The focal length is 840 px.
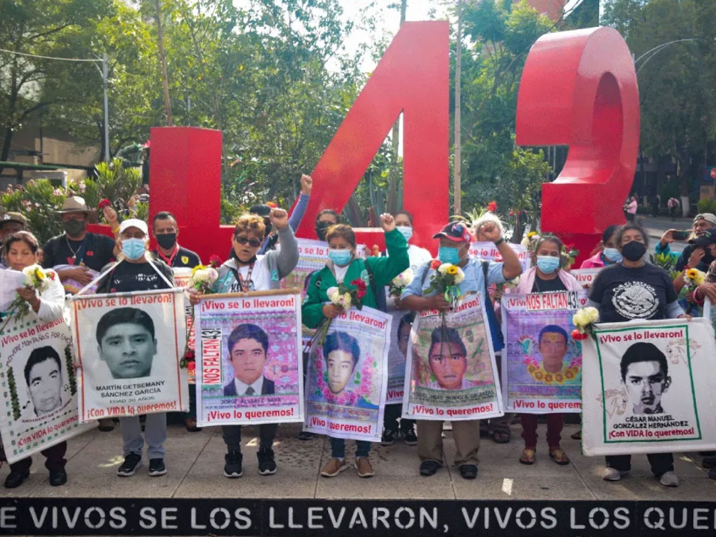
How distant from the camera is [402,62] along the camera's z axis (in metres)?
9.55

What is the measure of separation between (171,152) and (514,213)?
1472 cm

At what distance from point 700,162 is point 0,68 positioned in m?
38.6

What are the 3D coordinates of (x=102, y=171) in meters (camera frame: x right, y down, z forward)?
(-3.70, -1.40, 12.23)

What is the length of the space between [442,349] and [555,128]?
168 inches

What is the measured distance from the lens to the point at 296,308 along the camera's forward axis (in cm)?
606

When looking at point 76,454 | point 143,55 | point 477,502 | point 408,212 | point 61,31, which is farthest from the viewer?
point 61,31

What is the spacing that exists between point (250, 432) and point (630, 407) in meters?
3.23

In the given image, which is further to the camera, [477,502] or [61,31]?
[61,31]

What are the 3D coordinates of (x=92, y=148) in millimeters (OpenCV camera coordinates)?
(-17036, -7667, 54094)

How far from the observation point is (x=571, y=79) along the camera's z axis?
948 centimetres

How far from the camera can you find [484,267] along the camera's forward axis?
6.28 m

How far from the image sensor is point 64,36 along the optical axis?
129ft

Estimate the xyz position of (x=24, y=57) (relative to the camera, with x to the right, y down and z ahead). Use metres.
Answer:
(-15.46, -9.79, 39.16)

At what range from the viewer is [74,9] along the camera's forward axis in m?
39.1

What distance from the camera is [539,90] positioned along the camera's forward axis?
962 cm

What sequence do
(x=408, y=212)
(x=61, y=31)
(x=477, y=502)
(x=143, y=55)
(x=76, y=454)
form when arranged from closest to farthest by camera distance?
(x=477, y=502) → (x=76, y=454) → (x=408, y=212) → (x=143, y=55) → (x=61, y=31)

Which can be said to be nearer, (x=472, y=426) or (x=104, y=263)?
(x=472, y=426)

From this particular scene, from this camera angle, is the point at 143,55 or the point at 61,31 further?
the point at 61,31

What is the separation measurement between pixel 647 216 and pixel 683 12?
12955 millimetres

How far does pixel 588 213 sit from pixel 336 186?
2.88 m

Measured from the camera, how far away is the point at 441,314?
20.3 feet

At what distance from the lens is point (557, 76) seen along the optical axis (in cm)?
962
